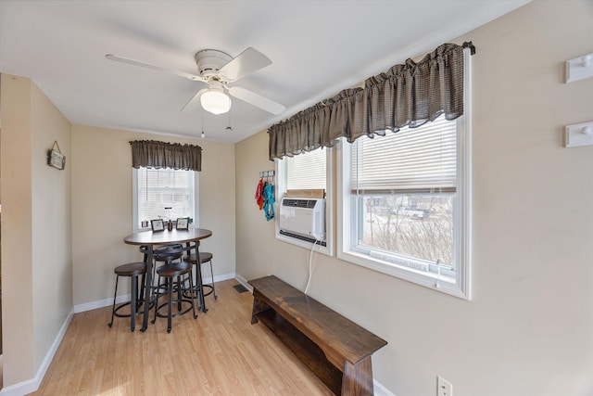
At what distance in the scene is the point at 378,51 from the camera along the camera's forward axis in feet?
4.89

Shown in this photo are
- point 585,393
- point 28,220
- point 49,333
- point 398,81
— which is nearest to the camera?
point 585,393

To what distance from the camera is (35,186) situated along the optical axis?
1.84 metres

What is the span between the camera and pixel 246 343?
2.32 metres

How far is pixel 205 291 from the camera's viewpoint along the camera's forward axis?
139 inches

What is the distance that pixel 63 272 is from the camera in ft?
8.36

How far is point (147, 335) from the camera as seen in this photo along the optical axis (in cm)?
245

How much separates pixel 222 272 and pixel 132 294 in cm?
157

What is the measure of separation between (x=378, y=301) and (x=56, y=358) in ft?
9.35

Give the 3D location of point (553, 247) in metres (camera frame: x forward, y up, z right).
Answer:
(1.02, -0.21, 1.11)

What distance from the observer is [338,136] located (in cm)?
186

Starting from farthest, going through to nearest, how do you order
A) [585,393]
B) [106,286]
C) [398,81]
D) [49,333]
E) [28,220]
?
[106,286], [49,333], [28,220], [398,81], [585,393]

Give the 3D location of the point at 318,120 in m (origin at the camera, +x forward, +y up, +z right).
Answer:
(2.13, 0.70, 0.20)

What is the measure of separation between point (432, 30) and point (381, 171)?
873 mm

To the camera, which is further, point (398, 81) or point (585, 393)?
point (398, 81)

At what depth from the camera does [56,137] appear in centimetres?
234

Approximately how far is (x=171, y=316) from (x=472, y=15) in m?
3.44

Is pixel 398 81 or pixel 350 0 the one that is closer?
pixel 350 0

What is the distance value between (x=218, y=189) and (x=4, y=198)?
2349 mm

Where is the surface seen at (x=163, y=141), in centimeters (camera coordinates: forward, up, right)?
(342, 82, -193)

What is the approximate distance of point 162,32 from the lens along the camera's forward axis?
50.5 inches

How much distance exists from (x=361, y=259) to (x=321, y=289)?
619 millimetres

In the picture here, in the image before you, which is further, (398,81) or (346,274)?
(346,274)
